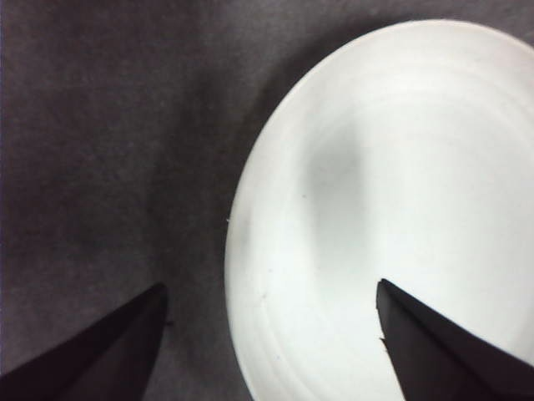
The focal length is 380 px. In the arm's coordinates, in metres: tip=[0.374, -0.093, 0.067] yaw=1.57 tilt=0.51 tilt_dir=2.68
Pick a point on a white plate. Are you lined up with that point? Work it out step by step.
White plate: pixel (392, 226)
Where the gripper would land: (257, 281)
Offset right in the picture ≈ 0.067 m
Offset up in the picture ≈ 0.022 m
Picture right, in the arm's axes = (cos(yaw), sin(yaw)) = (cos(1.57), sin(1.57)) = (0.001, 1.000)
Picture up, in the arm's axes = (-sin(yaw), cos(yaw)) = (-1.000, 0.001)
Move = offset right * picture right + offset up * picture up = 0.067 * (0.001, 1.000) + 0.022 * (-1.000, 0.001) = (-0.022, 0.067) m
Goal = tip + move = (0.374, -0.093) + (-0.022, 0.067) = (0.352, -0.026) m
Distance to move = sqrt((-0.022)^2 + 0.067^2) = 0.071 m
Lined up (within 0.02 m)? 0.071 >= 0.02, so no
